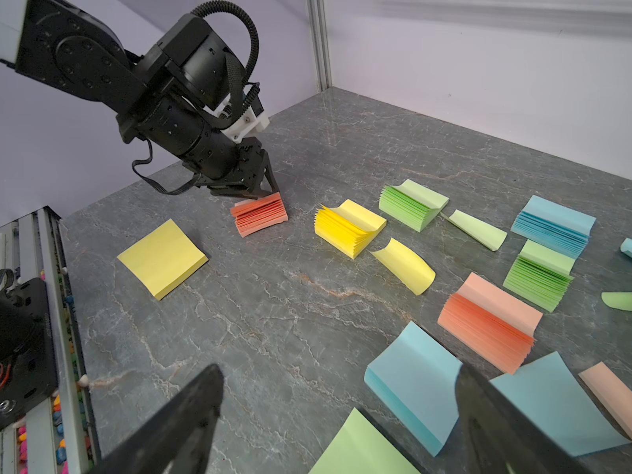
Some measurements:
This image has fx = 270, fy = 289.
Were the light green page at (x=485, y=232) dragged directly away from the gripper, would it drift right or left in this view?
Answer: right
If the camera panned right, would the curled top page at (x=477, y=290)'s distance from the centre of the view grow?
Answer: no
